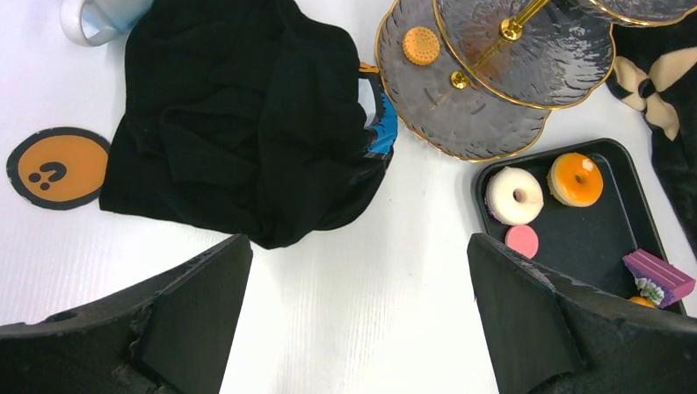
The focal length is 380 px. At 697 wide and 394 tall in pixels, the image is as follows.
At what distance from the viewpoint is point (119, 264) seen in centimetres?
37.2

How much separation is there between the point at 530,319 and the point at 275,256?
0.334 m

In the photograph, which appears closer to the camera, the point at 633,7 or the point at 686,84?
the point at 633,7

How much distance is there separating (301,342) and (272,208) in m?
0.147

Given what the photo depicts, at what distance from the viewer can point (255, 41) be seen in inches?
15.76

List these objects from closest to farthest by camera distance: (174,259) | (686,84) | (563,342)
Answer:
(563,342)
(174,259)
(686,84)

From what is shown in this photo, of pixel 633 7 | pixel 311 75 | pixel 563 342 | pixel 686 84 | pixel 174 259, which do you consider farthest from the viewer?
pixel 686 84

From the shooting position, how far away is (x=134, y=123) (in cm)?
36.8

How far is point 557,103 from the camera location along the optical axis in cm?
33.7

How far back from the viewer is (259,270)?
1.300 feet

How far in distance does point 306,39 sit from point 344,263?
234 mm

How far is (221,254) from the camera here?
120 mm

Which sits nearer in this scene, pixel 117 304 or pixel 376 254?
pixel 117 304

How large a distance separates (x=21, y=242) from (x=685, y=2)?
1.858 feet

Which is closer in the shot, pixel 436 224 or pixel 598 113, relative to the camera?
pixel 436 224

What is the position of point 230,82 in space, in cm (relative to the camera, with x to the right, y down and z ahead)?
(-11.5, -11.2, 37.6)

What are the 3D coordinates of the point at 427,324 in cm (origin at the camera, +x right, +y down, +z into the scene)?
(8.9, 14.2, 42.1)

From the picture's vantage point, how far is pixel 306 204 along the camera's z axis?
13.89 inches

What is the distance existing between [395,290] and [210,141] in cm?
24.8

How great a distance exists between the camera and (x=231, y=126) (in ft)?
1.194

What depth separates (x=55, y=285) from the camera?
35.9cm

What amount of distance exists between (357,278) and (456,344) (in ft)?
0.449

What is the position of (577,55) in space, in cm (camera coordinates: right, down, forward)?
(23.1, -14.3, 37.1)
